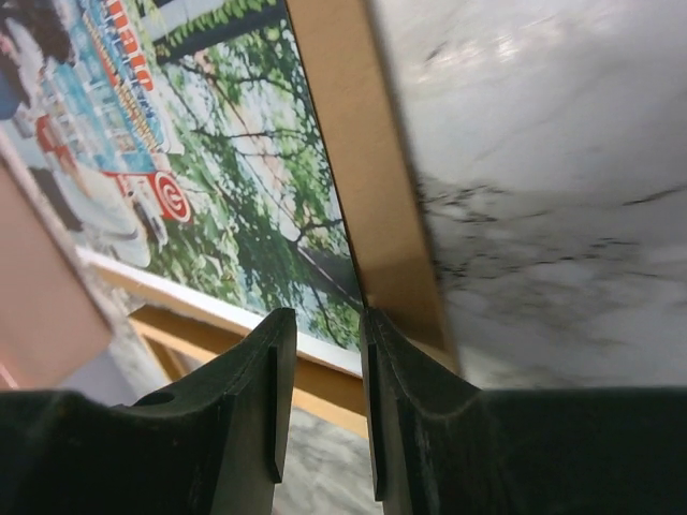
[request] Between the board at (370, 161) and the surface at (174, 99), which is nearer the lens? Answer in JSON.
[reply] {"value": "board at (370, 161)"}
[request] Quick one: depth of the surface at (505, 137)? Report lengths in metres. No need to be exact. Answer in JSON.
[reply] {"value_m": 0.09}
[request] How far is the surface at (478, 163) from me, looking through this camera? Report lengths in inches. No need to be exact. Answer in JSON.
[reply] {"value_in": 4}
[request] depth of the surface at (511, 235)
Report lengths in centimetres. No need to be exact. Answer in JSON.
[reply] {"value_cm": 11}
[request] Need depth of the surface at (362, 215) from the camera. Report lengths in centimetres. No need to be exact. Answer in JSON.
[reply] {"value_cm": 13}
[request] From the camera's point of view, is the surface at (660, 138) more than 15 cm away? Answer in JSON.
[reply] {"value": false}
